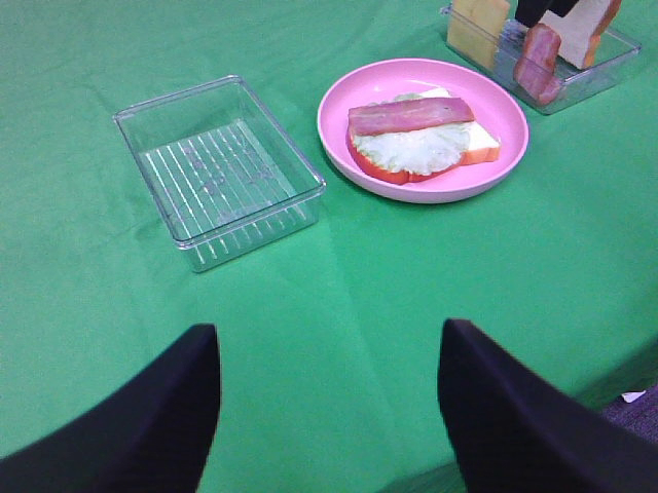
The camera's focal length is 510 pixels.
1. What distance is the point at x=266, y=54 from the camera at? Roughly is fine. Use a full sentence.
Seen from the camera, the point at x=266, y=54 lies at a depth of 65 cm.
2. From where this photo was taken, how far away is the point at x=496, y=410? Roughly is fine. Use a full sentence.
In this image, the depth of the point at x=496, y=410 is roughly 9 cm.
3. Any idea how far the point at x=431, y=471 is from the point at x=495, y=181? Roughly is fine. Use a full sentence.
The distance of the point at x=431, y=471 from the point at x=495, y=181 is about 25 cm.
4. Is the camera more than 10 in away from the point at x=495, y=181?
Yes.
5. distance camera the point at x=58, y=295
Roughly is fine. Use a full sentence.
From the viewpoint of this photo, the point at x=58, y=295 is 42 cm away.
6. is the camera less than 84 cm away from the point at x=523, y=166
Yes.
